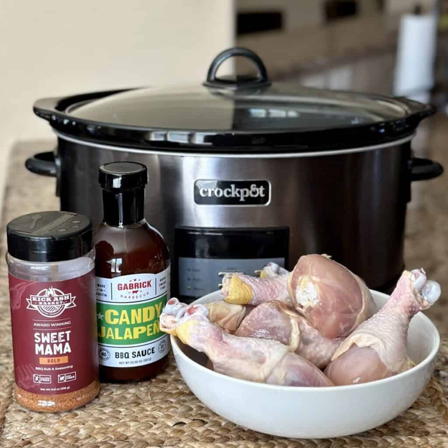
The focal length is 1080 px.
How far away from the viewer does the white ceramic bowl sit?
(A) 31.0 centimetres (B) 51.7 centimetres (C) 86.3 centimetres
(C) 86.3 centimetres
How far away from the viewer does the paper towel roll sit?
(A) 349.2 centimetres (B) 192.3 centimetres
(A) 349.2 centimetres
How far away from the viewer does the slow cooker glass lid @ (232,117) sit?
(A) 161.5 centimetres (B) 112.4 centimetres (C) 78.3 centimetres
(B) 112.4 centimetres
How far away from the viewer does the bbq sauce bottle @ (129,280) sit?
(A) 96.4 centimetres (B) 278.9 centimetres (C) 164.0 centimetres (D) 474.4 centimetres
(A) 96.4 centimetres
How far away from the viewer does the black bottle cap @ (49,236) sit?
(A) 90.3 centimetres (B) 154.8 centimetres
(A) 90.3 centimetres
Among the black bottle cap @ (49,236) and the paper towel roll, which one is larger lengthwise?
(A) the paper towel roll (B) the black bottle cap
(A) the paper towel roll
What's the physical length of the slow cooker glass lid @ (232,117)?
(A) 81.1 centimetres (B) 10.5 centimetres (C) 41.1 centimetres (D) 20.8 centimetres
(C) 41.1 centimetres
